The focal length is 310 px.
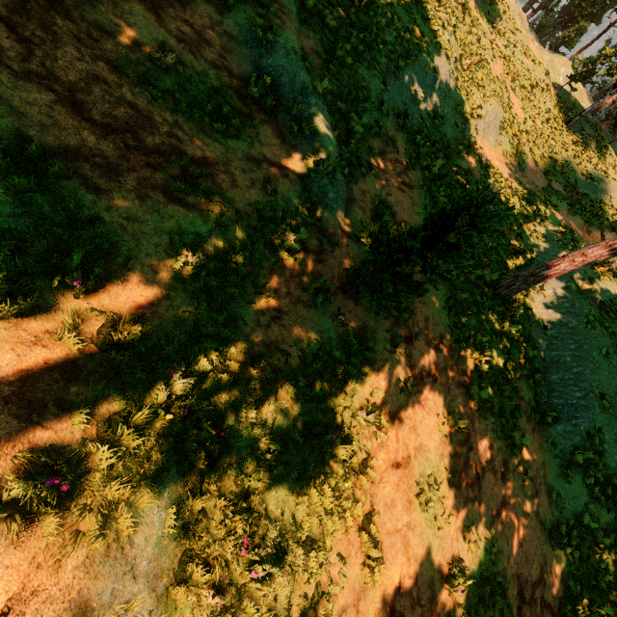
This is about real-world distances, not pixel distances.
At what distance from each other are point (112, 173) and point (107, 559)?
4.79 meters

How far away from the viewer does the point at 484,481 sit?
28.1ft

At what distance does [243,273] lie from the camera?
5449 mm

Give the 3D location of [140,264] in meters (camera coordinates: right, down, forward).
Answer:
(-2.41, -0.63, 4.42)

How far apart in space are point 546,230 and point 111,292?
724 inches

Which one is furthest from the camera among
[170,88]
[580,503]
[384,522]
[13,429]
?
[580,503]

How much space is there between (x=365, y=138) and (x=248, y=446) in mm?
9765

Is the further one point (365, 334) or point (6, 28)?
point (365, 334)

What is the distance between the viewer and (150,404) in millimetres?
3957

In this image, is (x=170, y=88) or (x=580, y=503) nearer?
(x=170, y=88)

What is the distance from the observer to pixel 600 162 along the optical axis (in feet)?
82.2

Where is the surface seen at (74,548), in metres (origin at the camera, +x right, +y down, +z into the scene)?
(-2.27, 2.33, 3.00)

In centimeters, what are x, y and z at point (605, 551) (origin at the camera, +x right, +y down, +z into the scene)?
(952, 779, 988)

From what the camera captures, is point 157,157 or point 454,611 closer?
point 157,157

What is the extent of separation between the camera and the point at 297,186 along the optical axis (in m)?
7.39

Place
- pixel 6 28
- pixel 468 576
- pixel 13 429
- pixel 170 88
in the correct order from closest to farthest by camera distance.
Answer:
1. pixel 13 429
2. pixel 6 28
3. pixel 170 88
4. pixel 468 576

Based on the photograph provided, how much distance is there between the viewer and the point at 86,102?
4.51 m

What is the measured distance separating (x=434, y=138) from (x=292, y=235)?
10.4 m

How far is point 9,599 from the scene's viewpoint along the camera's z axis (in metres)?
2.64

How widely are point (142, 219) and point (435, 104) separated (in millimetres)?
13735

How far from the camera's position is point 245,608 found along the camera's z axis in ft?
13.5

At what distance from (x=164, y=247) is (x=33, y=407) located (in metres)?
2.58

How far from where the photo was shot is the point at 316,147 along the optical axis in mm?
7688
